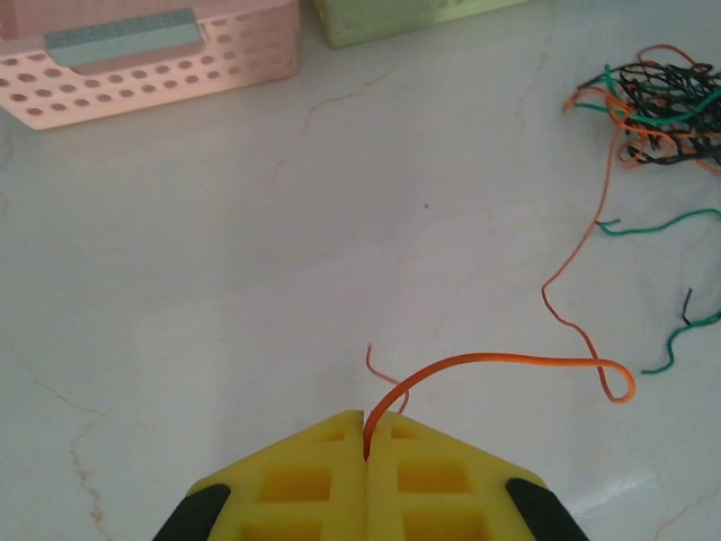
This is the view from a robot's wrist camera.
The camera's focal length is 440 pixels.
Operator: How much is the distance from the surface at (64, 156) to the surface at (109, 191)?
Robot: Approximately 0.043m
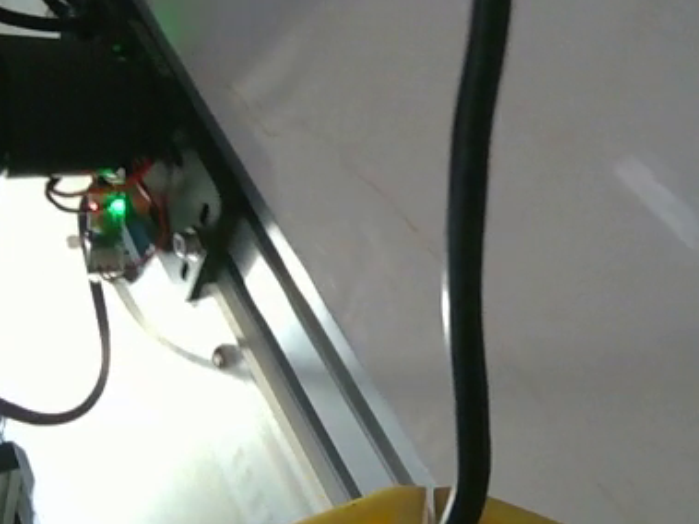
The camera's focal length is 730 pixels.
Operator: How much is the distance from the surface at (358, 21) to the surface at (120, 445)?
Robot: Approximately 0.340m
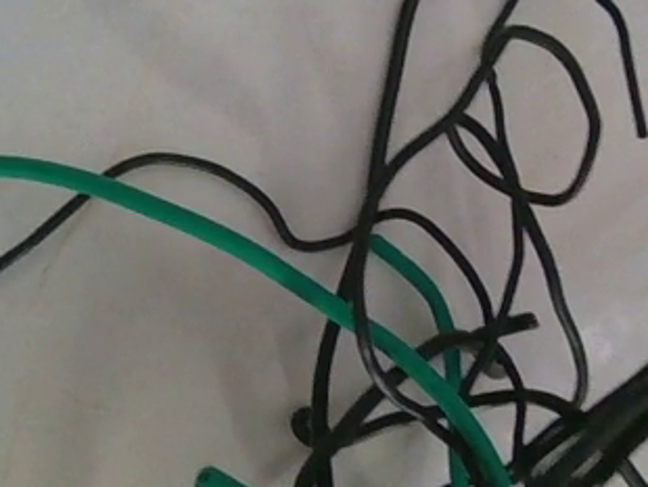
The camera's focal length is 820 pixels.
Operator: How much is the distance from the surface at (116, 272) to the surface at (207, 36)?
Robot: Approximately 0.041m
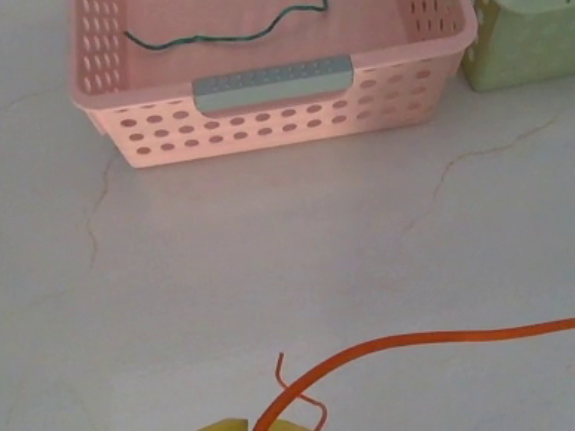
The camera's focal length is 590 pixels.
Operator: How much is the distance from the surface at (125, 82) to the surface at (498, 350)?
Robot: Approximately 0.280m
